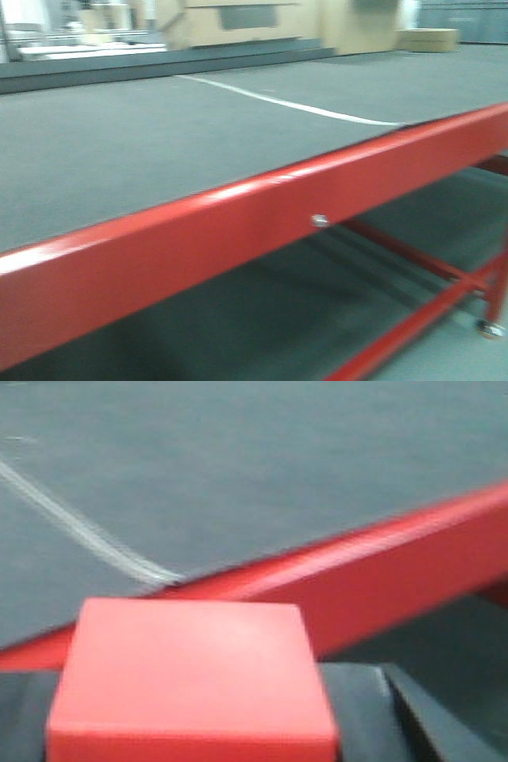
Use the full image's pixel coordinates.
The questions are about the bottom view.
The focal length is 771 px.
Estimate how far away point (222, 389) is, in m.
1.270
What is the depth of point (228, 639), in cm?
10.6
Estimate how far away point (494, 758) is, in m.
0.088
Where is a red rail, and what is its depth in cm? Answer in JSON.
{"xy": [430, 548], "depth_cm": 77.7}
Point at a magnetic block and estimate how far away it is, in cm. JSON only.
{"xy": [191, 731], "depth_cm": 8.7}
